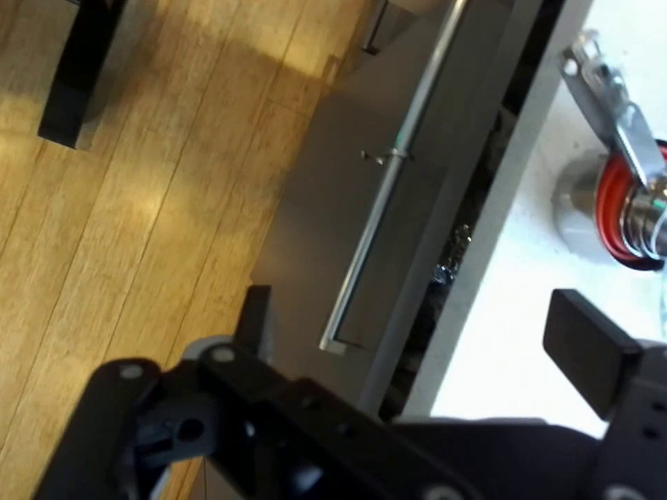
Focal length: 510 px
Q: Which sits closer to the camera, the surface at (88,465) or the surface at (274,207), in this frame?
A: The surface at (88,465) is the nearer one.
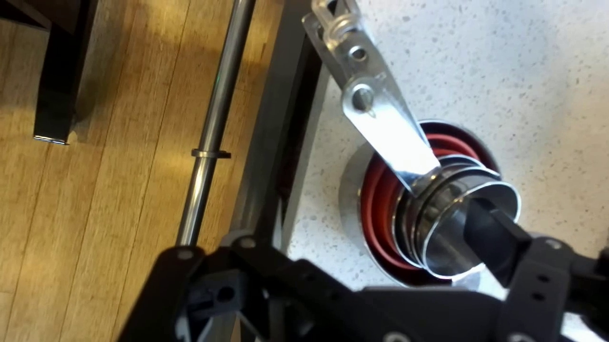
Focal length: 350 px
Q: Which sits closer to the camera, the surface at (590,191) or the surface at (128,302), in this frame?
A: The surface at (590,191) is the nearer one.
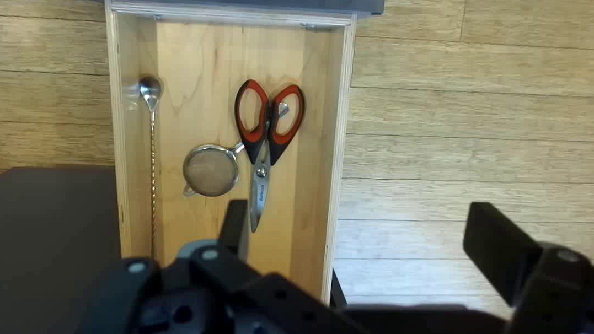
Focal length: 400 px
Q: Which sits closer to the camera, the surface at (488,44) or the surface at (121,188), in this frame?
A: The surface at (121,188) is the nearer one.
